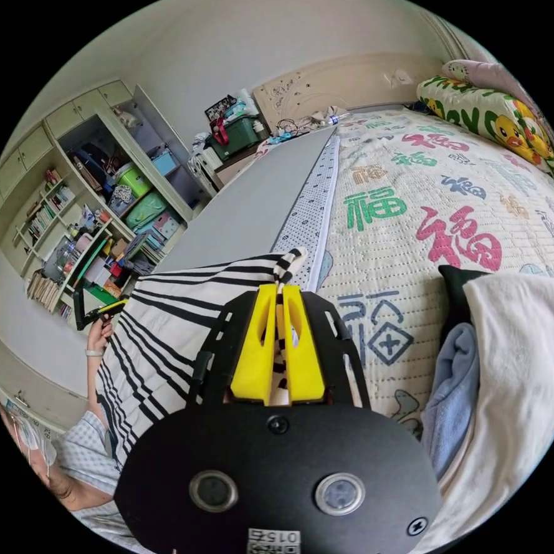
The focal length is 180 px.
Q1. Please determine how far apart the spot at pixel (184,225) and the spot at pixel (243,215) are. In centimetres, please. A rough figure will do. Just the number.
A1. 257

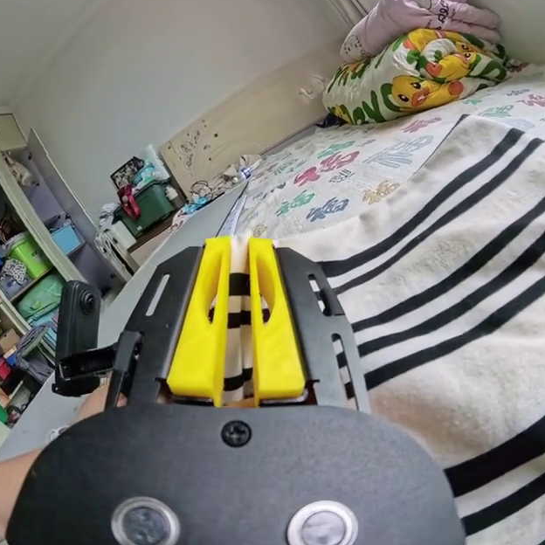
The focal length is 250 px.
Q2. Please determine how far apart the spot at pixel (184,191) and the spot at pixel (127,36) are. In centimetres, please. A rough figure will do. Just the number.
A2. 194

